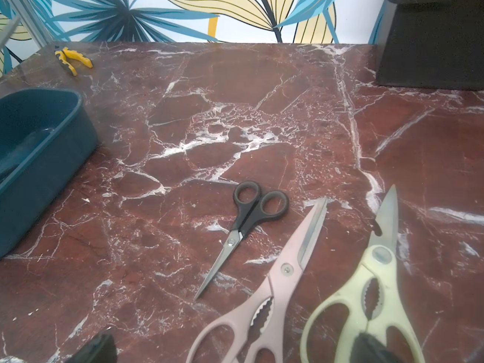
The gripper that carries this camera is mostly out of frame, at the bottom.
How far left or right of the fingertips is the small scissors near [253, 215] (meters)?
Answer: Right 0.022 meters
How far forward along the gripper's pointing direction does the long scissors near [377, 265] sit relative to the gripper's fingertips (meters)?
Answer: About 0.110 meters
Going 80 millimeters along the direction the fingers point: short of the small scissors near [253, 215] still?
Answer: Yes
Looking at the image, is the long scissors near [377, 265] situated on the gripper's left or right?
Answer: Right
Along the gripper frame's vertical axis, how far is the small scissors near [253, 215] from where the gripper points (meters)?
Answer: Down 0.042 meters
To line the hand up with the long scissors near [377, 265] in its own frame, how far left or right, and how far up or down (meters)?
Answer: Right 0.125 meters / down 0.053 meters
